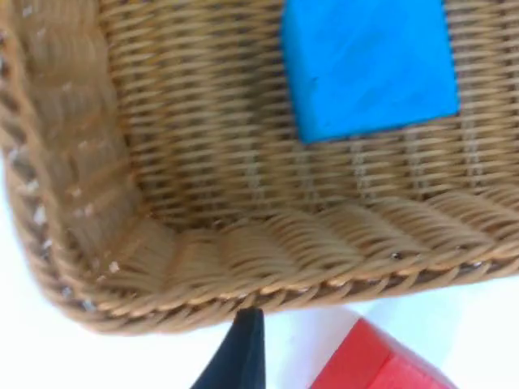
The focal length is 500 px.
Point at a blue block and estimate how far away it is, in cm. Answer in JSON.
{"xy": [370, 64], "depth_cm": 17.4}
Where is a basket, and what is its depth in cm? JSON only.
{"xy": [173, 207], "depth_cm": 22.6}
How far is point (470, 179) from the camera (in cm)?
22.7
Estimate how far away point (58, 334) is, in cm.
23.5
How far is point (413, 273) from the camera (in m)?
0.18
